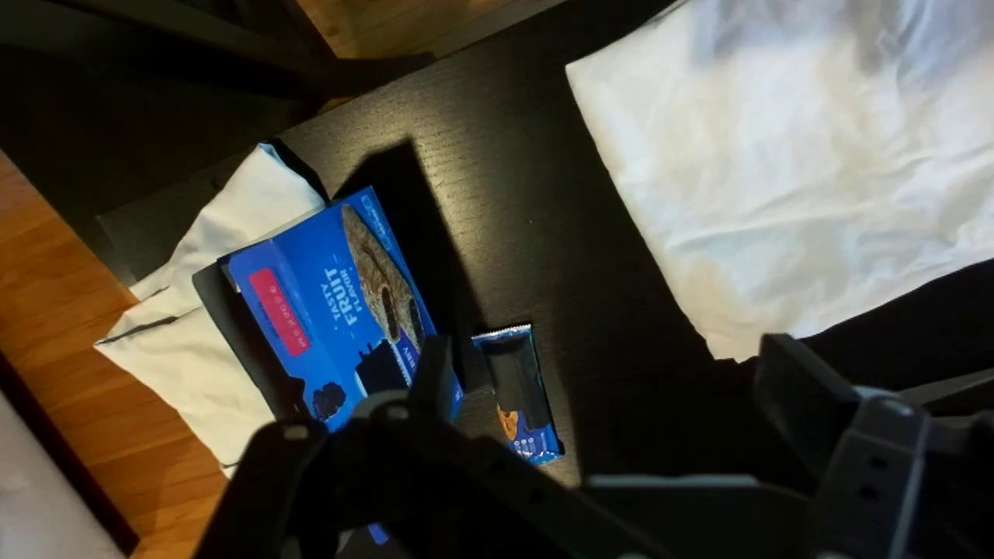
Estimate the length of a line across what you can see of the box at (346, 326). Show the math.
Actual span: about 11.7 cm
Endpoints: (296, 223), (379, 391)
Apparent span = sqrt((379 - 296)^2 + (391 - 223)^2) = 187 px
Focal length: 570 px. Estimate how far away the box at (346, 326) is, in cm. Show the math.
Depth = focal length * actual span / apparent span = 570 * 11.7 / 187 = 35.7 cm
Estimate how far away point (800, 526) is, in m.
0.076
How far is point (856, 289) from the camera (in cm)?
39.3
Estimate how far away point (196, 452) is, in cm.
148.1
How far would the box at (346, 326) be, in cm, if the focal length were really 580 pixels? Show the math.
Depth = focal length * actual span / apparent span = 580 * 11.7 / 187 = 36.3 cm
